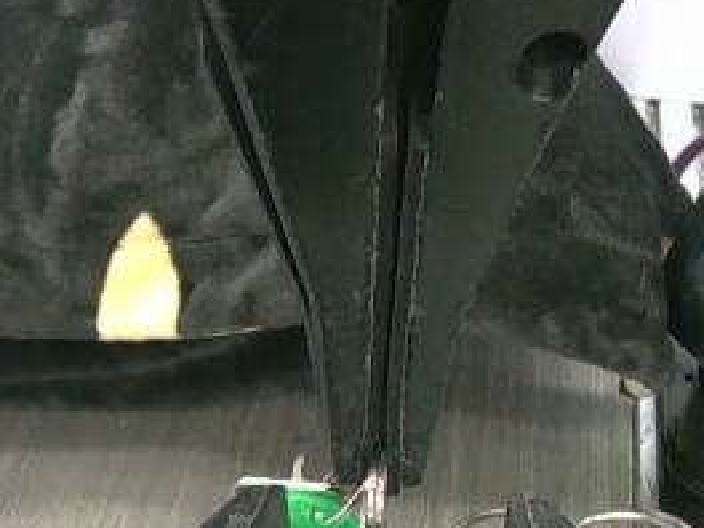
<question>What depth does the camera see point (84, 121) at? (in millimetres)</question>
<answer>401 millimetres.</answer>
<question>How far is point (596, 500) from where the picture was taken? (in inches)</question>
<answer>18.0 inches.</answer>
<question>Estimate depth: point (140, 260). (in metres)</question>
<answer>0.412 metres.</answer>
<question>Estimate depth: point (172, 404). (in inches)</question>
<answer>19.8 inches.</answer>
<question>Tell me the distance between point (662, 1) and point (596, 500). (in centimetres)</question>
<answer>35.0 centimetres.</answer>
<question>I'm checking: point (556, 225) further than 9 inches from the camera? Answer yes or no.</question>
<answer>Yes.</answer>
